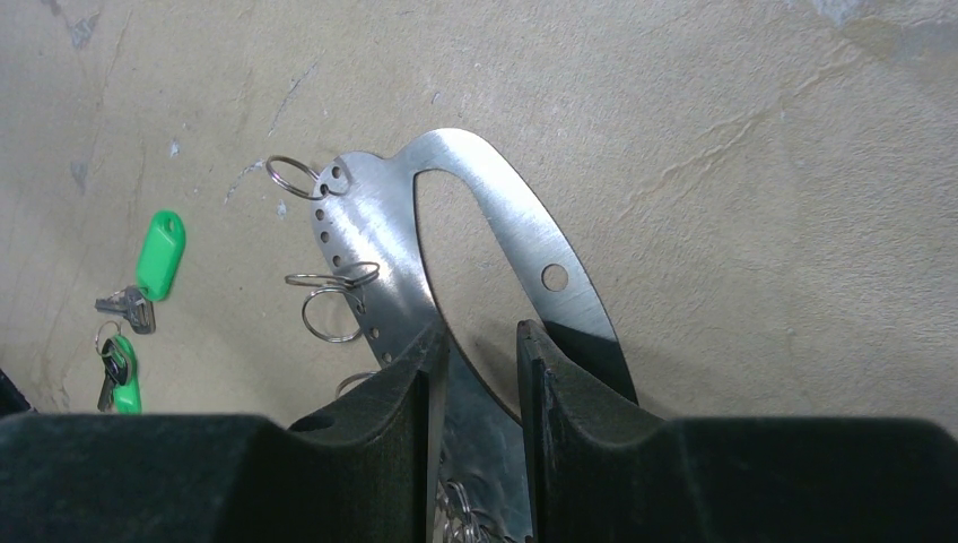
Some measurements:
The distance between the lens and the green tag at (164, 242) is 226 mm.
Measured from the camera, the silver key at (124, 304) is 251 mm away.
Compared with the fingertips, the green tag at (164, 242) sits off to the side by 149 mm to the left.
